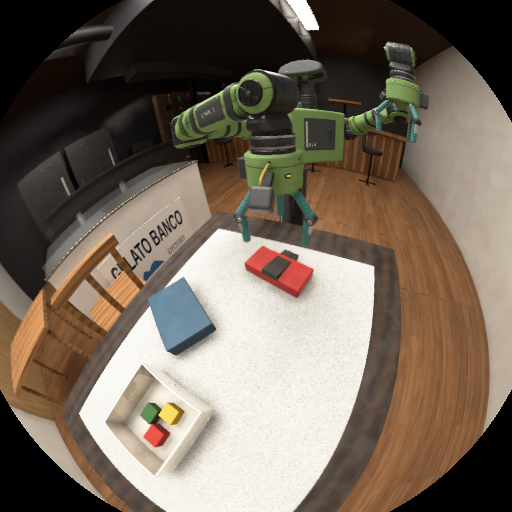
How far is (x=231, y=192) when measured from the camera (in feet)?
9.11

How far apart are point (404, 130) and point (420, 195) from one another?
2.92 m

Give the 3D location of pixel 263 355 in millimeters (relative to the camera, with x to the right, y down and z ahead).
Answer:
(16, 219, 339)

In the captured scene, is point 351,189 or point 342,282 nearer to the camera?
point 342,282

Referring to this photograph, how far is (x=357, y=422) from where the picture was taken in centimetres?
19.4

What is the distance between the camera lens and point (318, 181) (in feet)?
9.31

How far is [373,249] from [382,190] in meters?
3.07

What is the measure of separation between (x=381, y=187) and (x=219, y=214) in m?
3.44

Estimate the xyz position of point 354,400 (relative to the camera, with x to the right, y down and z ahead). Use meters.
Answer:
(0.204, 0.299, 0.230)

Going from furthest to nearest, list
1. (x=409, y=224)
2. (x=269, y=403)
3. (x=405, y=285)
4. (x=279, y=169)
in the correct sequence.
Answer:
(x=409, y=224)
(x=405, y=285)
(x=269, y=403)
(x=279, y=169)

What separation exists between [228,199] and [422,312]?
282.7 cm

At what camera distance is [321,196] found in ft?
7.86

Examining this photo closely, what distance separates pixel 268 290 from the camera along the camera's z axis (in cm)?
46.3

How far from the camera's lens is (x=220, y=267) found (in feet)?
1.78

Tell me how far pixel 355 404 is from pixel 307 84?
3.215ft

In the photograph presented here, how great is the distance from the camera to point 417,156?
2650 mm

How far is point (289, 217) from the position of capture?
993mm

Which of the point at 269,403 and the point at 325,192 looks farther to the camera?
the point at 325,192

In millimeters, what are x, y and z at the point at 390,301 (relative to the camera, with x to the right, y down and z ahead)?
(386, 130, 383)

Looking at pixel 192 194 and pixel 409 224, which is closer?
pixel 192 194

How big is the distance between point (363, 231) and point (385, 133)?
8.436 ft

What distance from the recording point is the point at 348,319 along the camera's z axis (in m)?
0.37

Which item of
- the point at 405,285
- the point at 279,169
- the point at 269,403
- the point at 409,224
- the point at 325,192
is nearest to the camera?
the point at 279,169
